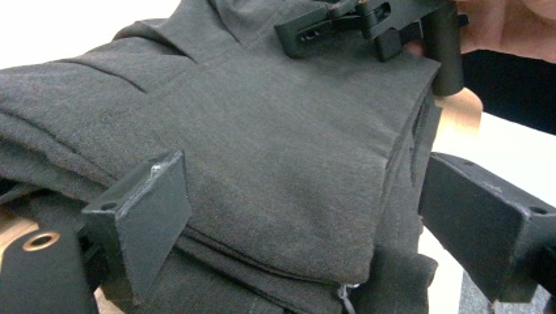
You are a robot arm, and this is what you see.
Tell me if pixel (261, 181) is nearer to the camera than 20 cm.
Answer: Yes
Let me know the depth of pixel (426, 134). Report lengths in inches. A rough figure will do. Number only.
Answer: 7
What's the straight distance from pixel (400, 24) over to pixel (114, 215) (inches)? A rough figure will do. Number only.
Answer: 7
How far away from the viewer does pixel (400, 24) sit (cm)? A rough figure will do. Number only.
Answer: 16
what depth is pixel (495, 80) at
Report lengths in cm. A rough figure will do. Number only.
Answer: 87
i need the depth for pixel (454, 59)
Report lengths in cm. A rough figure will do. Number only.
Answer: 21
